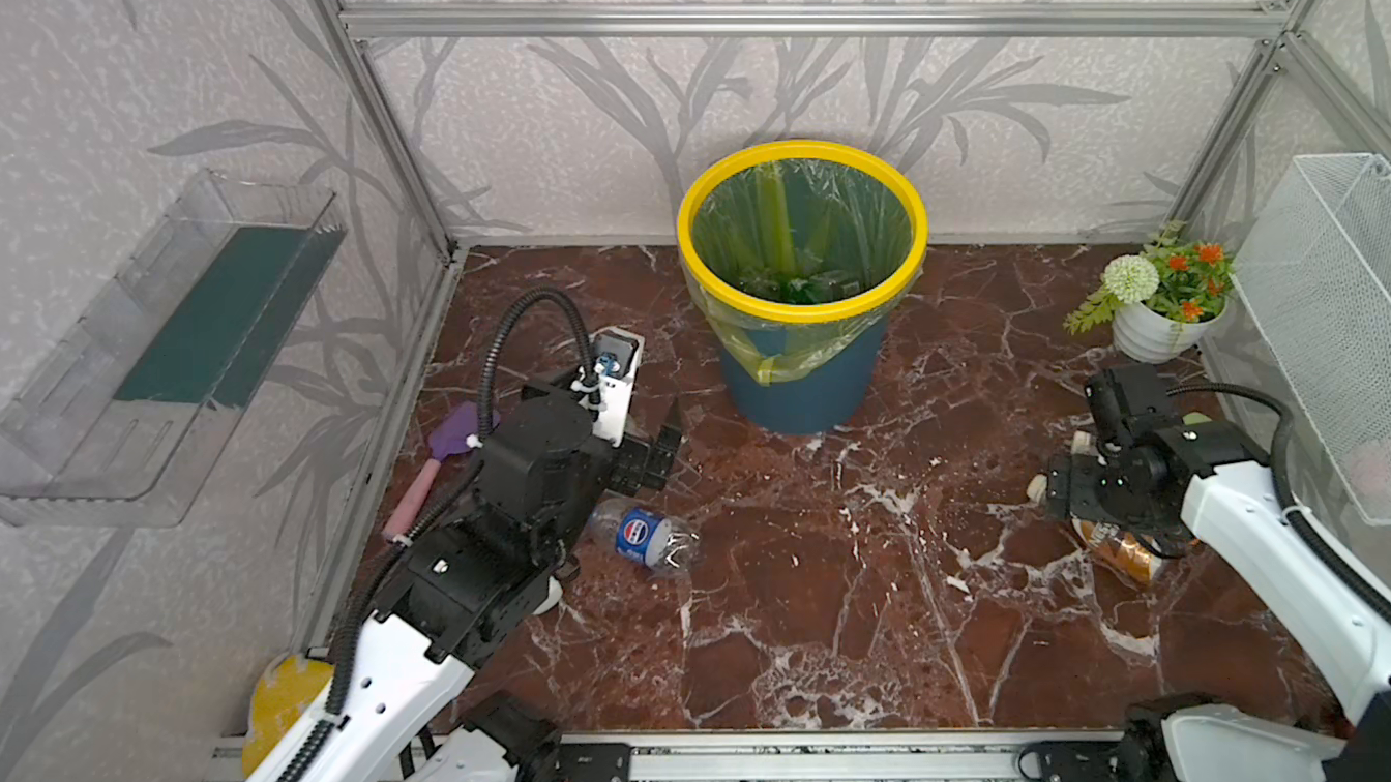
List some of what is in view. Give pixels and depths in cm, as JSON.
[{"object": "green plastic bin liner", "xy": [799, 231], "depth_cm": 100.9}, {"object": "blue bin yellow rim", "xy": [796, 253], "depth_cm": 103.6}, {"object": "aluminium frame crossbar", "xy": [414, 16], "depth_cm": 97.3}, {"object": "potted artificial flower plant", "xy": [1156, 300], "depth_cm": 99.9}]
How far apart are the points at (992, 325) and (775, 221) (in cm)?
38.6
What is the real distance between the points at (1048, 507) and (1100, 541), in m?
0.139
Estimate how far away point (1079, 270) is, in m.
1.210
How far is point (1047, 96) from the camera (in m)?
1.086
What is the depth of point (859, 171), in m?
0.923
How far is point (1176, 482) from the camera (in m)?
0.586
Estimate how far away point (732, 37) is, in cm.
101.8
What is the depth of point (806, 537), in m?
0.922
